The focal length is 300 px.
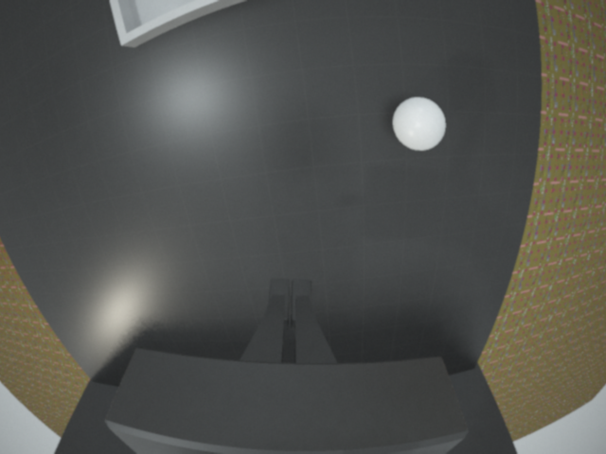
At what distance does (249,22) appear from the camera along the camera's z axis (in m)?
0.202

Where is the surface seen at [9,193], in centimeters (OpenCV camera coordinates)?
(-39.9, -4.6, 26.1)

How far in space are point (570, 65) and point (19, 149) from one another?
1673 mm

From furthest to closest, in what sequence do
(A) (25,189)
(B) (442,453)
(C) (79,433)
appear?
(C) (79,433) > (A) (25,189) > (B) (442,453)

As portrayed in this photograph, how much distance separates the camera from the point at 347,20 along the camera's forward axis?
0.666 feet

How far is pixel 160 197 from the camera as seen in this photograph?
0.273m

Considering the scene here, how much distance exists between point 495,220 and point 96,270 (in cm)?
49.3

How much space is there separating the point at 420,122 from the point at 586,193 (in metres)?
1.585

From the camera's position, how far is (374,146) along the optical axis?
0.834 feet

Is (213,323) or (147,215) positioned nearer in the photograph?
(147,215)

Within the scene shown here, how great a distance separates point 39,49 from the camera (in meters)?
0.187

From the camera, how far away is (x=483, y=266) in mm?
319

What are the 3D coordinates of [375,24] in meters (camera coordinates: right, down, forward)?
(0.063, -0.171, 0.204)

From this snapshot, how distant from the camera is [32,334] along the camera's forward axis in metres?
1.468

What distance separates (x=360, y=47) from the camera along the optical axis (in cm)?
21.4

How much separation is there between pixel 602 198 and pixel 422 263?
167.9 centimetres

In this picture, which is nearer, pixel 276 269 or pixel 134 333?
pixel 276 269
